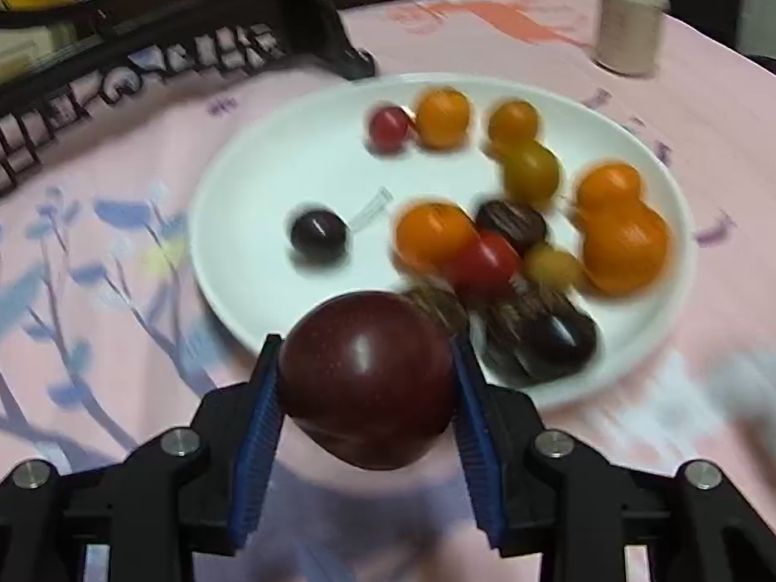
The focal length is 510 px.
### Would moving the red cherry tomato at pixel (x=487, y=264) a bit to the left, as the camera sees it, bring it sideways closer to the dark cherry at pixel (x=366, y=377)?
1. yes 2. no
1.

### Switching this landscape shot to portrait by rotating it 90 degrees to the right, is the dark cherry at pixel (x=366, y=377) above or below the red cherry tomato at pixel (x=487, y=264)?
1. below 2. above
2.

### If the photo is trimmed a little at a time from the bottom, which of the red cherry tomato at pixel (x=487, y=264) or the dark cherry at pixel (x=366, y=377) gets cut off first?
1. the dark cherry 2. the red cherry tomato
1.

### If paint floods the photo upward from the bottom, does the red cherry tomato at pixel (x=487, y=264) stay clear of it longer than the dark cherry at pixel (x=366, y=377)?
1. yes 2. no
1.

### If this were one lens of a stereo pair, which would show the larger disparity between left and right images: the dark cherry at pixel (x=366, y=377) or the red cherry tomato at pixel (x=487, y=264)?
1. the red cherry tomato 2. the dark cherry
2.

